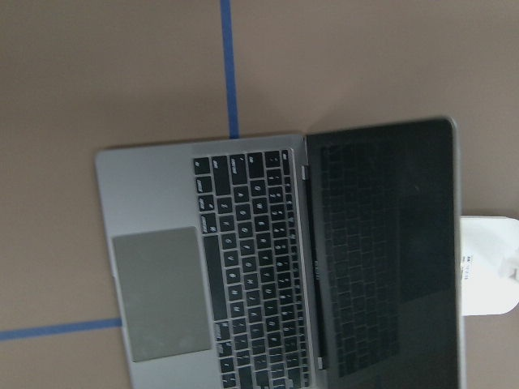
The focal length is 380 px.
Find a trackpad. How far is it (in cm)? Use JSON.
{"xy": [159, 271], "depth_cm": 39.4}
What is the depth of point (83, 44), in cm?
36.4
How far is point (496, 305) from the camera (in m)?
0.467
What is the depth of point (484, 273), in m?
0.458
